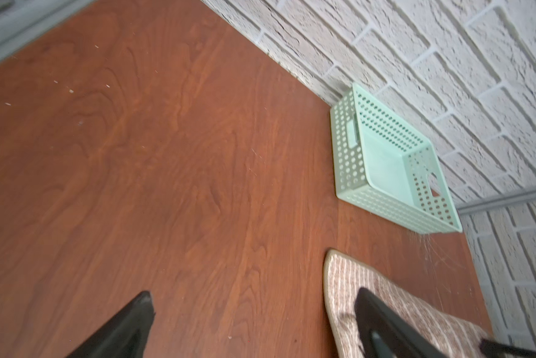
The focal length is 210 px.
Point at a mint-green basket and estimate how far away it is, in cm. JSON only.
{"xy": [386, 161], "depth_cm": 57.4}
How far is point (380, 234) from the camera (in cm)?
45.2
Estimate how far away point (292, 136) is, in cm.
42.2
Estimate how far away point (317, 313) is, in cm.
31.0
